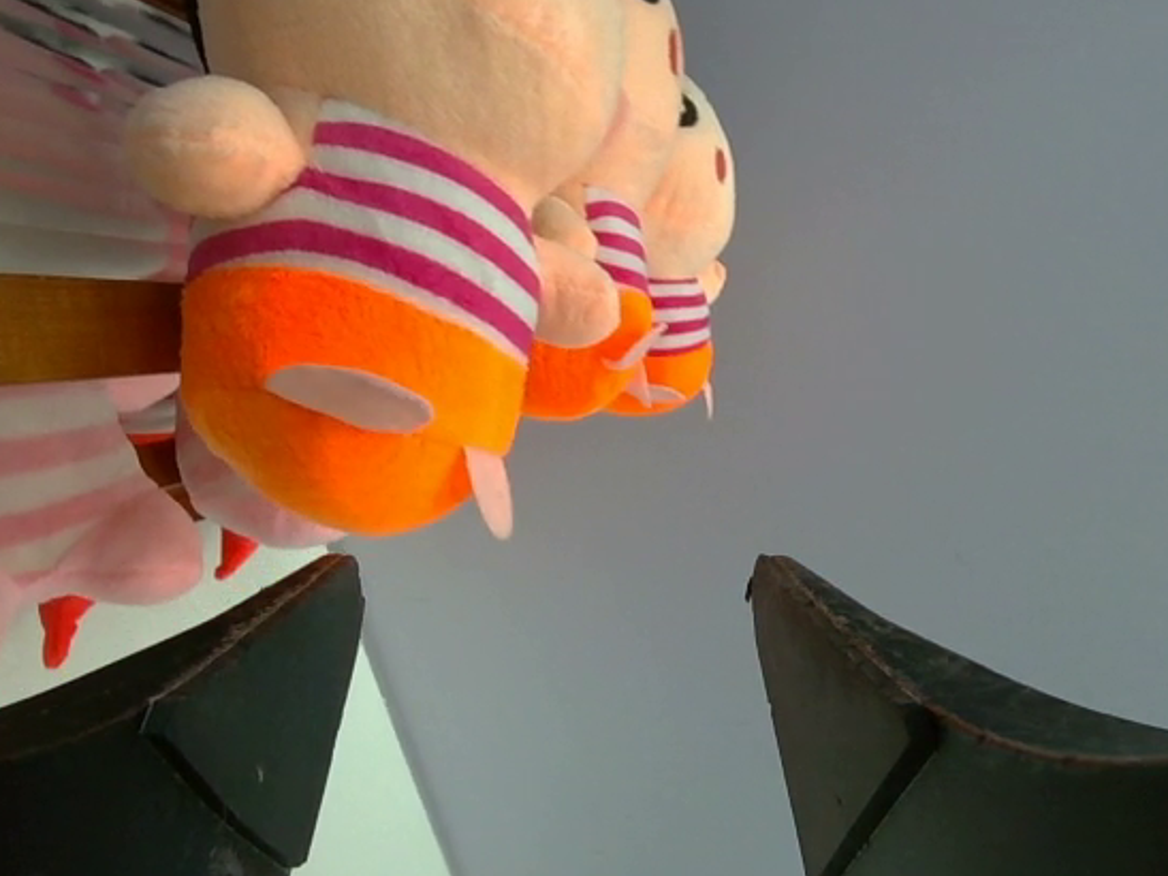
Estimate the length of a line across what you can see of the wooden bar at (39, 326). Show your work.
True span ≈ 1.9 cm
Endpoints: (39, 276), (39, 381)
Span in pixels = 381 - 276 = 105 px
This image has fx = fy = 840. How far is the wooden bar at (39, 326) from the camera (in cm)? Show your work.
Depth = focal length * true span / span in pixels = 840 * 1.9 / 105 = 15.2 cm
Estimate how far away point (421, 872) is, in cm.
79.9
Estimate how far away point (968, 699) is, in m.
0.081
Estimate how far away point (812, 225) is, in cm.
48.5
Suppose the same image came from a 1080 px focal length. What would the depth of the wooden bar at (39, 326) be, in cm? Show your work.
Depth = focal length * true span / span in pixels = 1080 * 1.9 / 105 = 19.5 cm
